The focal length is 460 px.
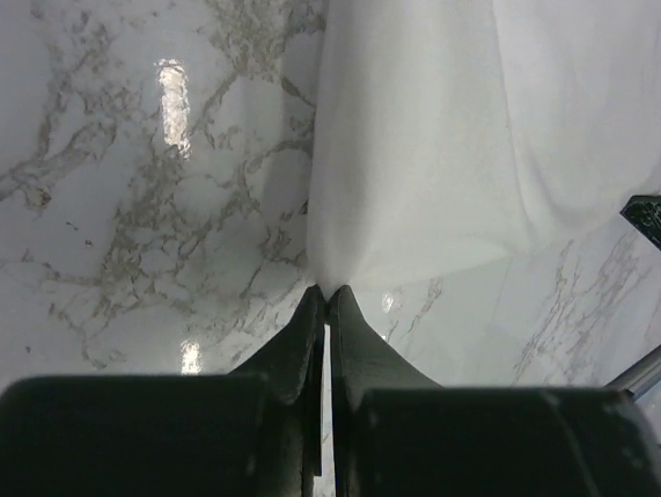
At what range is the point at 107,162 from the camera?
4.12 inches

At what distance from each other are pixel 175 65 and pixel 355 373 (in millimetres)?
79

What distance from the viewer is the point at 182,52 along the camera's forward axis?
10.3 centimetres

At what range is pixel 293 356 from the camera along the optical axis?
0.087 meters

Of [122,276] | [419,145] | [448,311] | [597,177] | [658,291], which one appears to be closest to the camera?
[122,276]

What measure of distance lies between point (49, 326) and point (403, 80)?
0.394ft

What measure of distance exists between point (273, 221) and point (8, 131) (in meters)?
0.070

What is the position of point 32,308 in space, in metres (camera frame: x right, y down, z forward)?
(-0.072, 0.015, 0.110)

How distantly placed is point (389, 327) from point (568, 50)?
0.138m

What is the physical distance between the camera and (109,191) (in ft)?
0.354

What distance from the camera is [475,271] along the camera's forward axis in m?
0.222

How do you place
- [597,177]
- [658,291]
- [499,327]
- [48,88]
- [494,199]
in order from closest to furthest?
[48,88], [494,199], [597,177], [499,327], [658,291]

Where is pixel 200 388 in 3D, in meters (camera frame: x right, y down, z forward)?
(-0.010, 0.010, 0.034)

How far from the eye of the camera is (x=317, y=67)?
0.408 ft

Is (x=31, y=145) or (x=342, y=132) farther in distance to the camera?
(x=342, y=132)

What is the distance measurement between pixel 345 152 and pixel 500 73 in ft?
0.236

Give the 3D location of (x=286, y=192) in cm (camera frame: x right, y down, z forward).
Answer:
(-1.3, -1.7, 13.8)

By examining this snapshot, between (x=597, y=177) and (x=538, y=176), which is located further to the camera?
(x=597, y=177)

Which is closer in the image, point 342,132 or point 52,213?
point 52,213

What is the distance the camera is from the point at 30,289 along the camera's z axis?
0.354ft

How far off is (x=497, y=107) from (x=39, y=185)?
15.2 centimetres

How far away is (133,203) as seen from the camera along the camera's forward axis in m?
0.113

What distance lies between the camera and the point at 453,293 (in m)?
0.221
